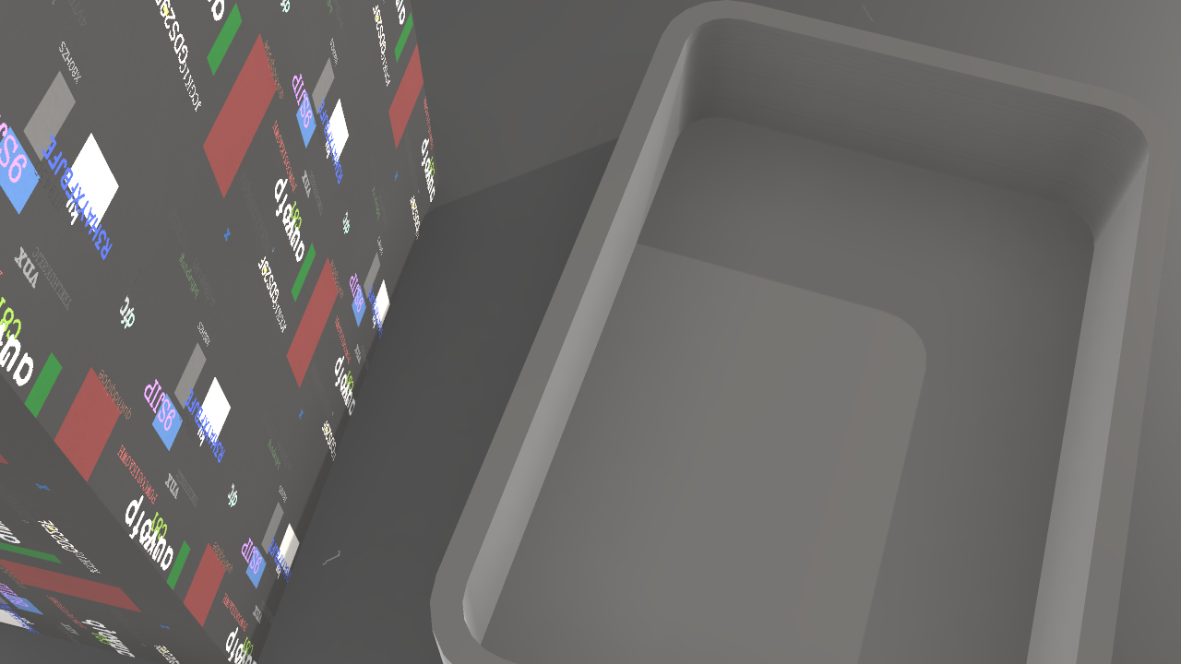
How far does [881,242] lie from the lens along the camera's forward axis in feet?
1.26

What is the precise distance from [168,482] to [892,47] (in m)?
0.23

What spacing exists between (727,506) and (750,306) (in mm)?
63

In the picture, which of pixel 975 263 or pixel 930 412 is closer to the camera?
pixel 930 412

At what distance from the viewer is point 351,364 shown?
1.140ft

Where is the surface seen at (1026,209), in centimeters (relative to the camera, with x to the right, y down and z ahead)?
(13.2, -3.7, 39.1)

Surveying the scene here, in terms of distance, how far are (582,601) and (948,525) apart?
9.8 centimetres

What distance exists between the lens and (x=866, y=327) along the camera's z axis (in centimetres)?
36.9

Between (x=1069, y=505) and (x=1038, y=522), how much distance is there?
18 mm

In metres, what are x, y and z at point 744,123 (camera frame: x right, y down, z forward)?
(0.049, -0.066, 0.408)

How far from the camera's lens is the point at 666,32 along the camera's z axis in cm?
36.9

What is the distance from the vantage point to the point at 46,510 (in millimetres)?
234

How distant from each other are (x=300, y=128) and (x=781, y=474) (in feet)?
0.51

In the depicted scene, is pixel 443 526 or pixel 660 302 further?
pixel 660 302

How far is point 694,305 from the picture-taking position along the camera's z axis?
0.37 metres

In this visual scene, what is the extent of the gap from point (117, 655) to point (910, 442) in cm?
21.3

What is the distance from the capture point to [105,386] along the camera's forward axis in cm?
21.5

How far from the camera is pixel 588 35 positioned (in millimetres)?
432

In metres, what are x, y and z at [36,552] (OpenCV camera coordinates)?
(-0.112, 0.045, 0.260)

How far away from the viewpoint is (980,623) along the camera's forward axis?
324mm

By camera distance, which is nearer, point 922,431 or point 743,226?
point 922,431
